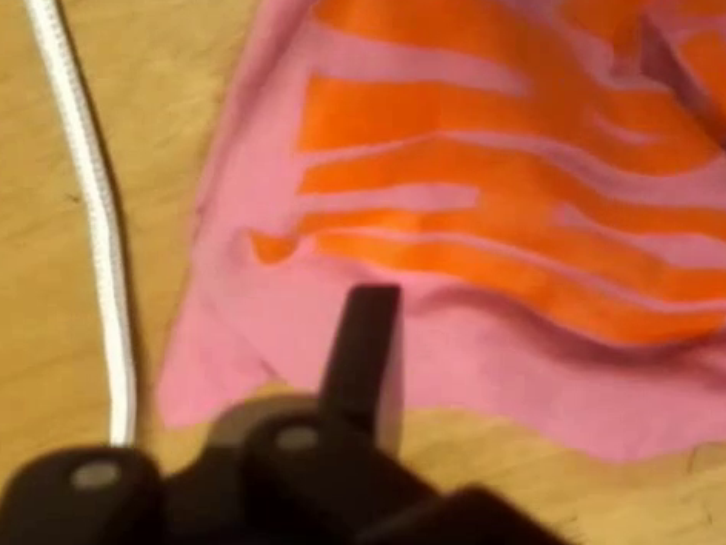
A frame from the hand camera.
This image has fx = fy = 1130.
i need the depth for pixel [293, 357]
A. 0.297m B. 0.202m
A.
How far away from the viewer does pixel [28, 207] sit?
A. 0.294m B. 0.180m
A.
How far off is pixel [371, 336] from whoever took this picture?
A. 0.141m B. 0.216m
A.
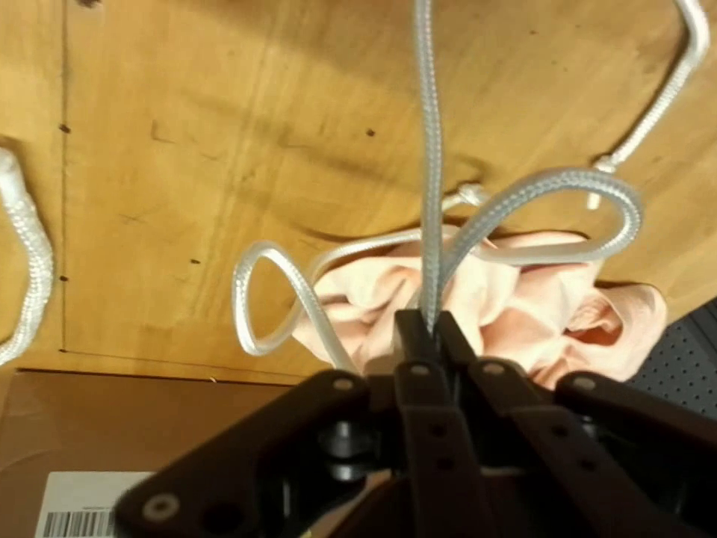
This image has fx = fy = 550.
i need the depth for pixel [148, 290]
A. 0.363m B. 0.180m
A.
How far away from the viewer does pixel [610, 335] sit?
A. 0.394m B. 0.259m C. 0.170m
A.
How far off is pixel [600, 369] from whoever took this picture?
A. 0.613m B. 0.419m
B.
